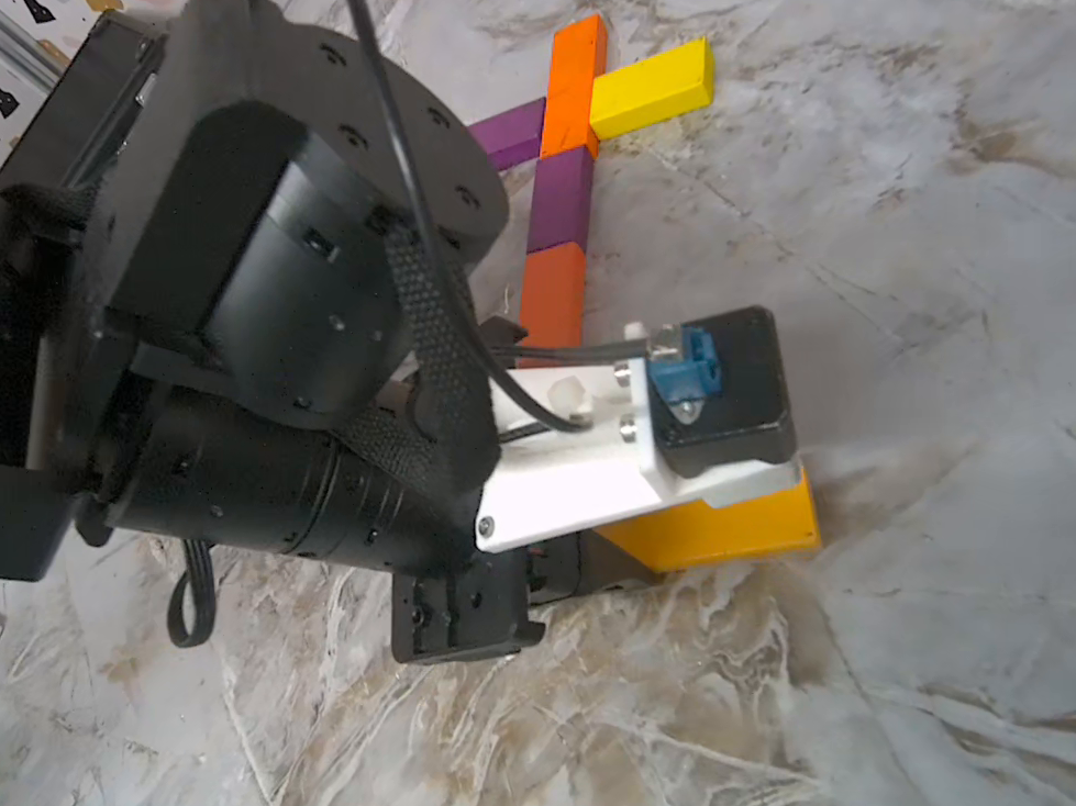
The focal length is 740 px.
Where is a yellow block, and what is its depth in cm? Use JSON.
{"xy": [667, 82], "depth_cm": 37.4}
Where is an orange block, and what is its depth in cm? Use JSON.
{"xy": [579, 41], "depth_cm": 42.2}
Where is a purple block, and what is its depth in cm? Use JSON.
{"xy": [565, 169], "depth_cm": 39.4}
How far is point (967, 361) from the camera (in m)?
0.267
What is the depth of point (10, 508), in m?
0.156
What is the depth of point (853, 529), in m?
0.268
